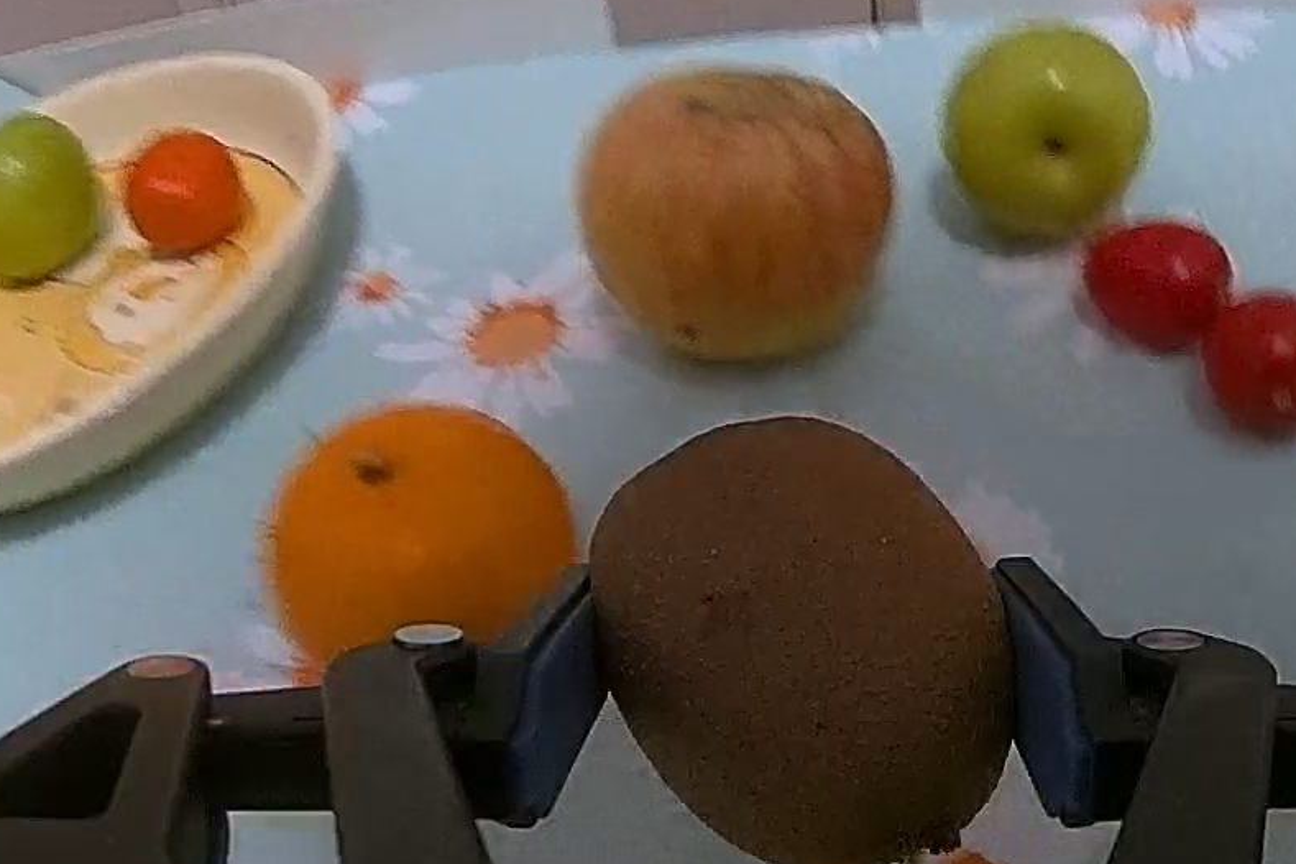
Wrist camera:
If the photo were cut vertically halfway between the green apple located at [1047, 124] and the large reddish apple located at [735, 209], would the green apple located at [1047, 124] be on the right or left piece?
right

Which of the brown kiwi located at [800, 634] or the green apple located at [1047, 124] does not have the other one to its right, from the camera's view?
the green apple

If this photo were printed on thin paper and held up to a light, would the large reddish apple located at [735, 209] look to the left or right of the small green fruit located at [27, 194] when seen from the back?
left

If you read the photo like a line of Hebrew text, does the small green fruit located at [27, 194] come after or before the middle?
after

